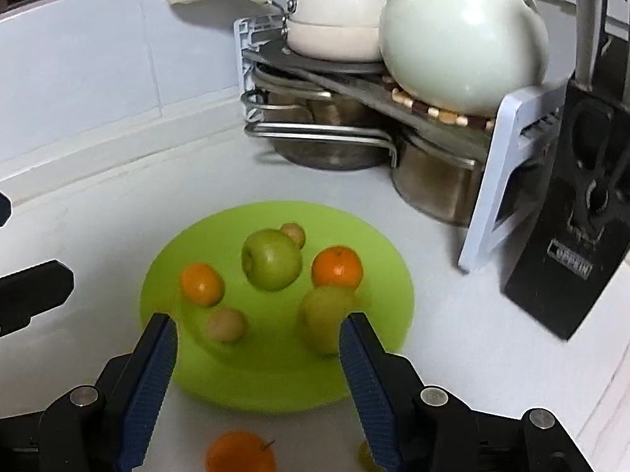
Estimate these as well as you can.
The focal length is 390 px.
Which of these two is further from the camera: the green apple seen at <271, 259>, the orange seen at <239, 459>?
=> The green apple.
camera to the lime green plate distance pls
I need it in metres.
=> Approximately 0.255 m.
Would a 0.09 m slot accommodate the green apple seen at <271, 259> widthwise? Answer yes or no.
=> Yes.
